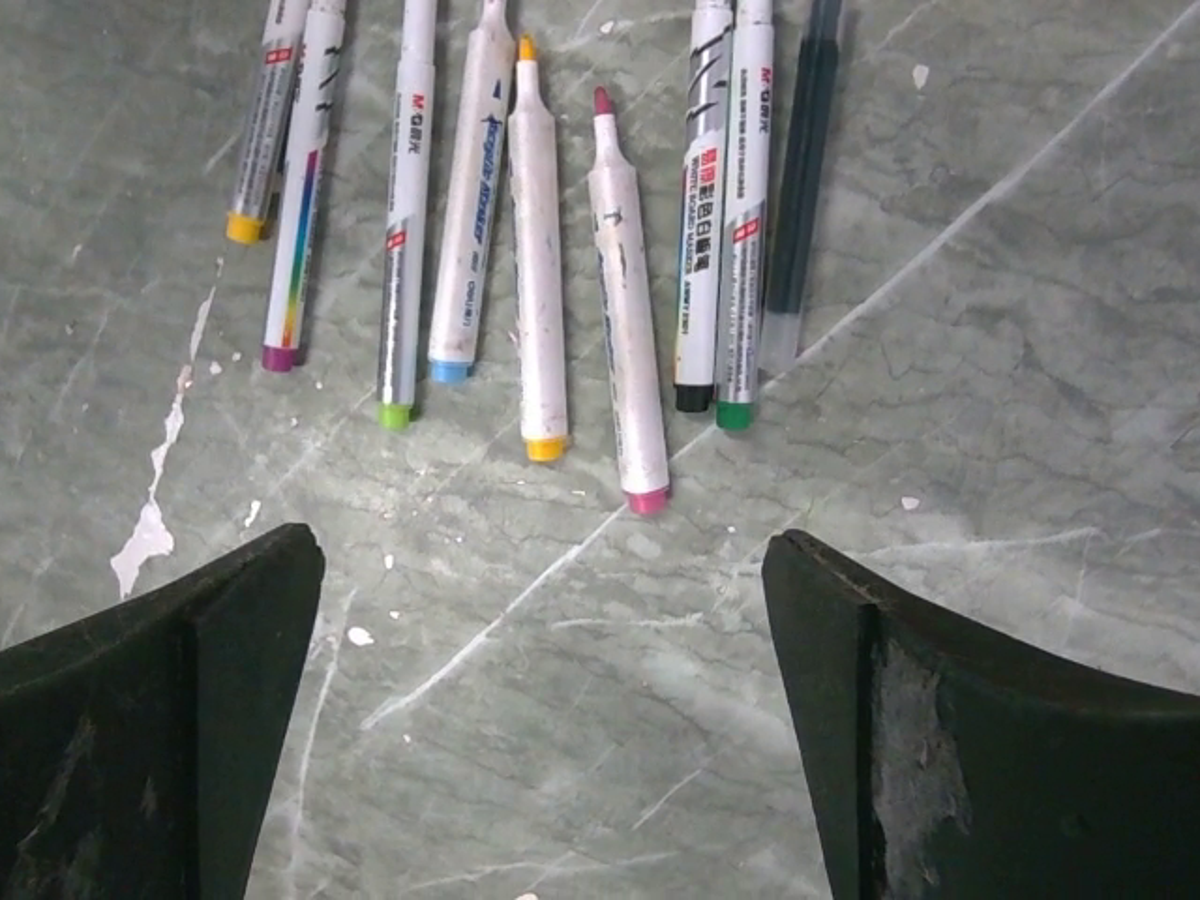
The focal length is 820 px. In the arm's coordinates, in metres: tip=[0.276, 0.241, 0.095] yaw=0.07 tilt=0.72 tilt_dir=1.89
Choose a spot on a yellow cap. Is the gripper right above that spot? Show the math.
Yellow cap: pixel (544, 449)
Going straight down, the gripper lands at: (616, 464)
Offset right in the picture ~ -0.020 m
Offset up in the picture ~ 0.003 m
Picture right, in the arm's axes = (cos(yaw), sin(yaw)) = (cos(0.07), sin(0.07)) = (0.998, 0.070)
Picture up, in the arm's axes = (-sin(yaw), cos(yaw)) = (-0.070, 0.998)
Move = offset right * picture right + offset up * picture up = -0.020 * (0.998, 0.070) + 0.003 * (-0.070, 0.998) = (-0.020, 0.002) m
New position = tip + move = (0.276, 0.241) + (-0.020, 0.002) = (0.256, 0.243) m
Length of the move = sqrt((-0.020)**2 + 0.002**2) = 0.02010 m
Lined up (within 0.02 m)? 0.02010 >= 0.02, so no
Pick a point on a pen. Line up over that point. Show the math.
Pen: pixel (411, 92)
Going straight down, the gripper lands at: (616, 464)
Offset right in the picture ~ -0.055 m
Offset up in the picture ~ 0.099 m
Picture right, in the arm's axes = (cos(yaw), sin(yaw)) = (cos(0.07), sin(0.07)) = (0.998, 0.070)
Picture up, in the arm's axes = (-sin(yaw), cos(yaw)) = (-0.070, 0.998)
Move = offset right * picture right + offset up * picture up = -0.055 * (0.998, 0.070) + 0.099 * (-0.070, 0.998) = (-0.062, 0.095) m
New position = tip + move = (0.276, 0.241) + (-0.062, 0.095) = (0.214, 0.336) m
Length of the move = sqrt((-0.062)**2 + 0.095**2) = 0.113 m
Already lined up (within 0.02 m)? 0.113 >= 0.02, so no
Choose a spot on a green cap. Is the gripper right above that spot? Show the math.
Green cap: pixel (390, 411)
Going straight down, the gripper lands at: (616, 464)
Offset right in the picture ~ -0.066 m
Offset up in the picture ~ 0.013 m
Picture right, in the arm's axes = (cos(yaw), sin(yaw)) = (cos(0.07), sin(0.07)) = (0.998, 0.070)
Picture up, in the arm's axes = (-sin(yaw), cos(yaw)) = (-0.070, 0.998)
Move = offset right * picture right + offset up * picture up = -0.066 * (0.998, 0.070) + 0.013 * (-0.070, 0.998) = (-0.067, 0.008) m
New position = tip + move = (0.276, 0.241) + (-0.067, 0.008) = (0.209, 0.249) m
Length of the move = sqrt((-0.067)**2 + 0.008**2) = 0.067 m
Lined up (within 0.02 m)? 0.067 >= 0.02, so no
